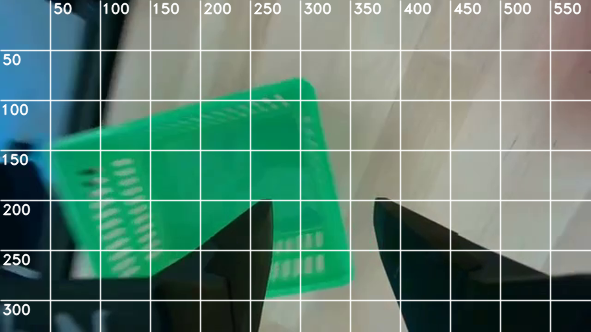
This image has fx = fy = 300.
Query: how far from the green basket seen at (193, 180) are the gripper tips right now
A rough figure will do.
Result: 138 mm
